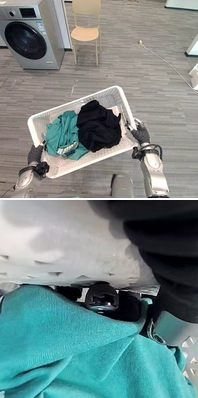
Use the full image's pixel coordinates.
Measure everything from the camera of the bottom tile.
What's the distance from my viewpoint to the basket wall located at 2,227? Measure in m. 0.057 meters
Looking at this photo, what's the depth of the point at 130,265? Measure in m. 0.078 meters
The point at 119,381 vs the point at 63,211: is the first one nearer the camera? No
